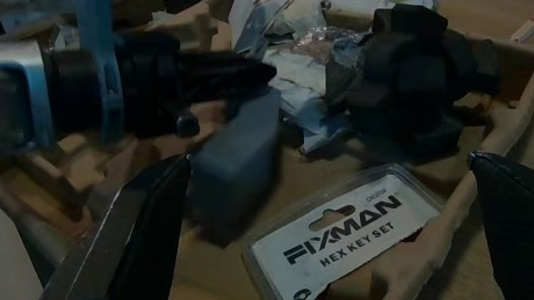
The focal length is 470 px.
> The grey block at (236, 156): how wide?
52 mm
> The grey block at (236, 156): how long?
102 mm
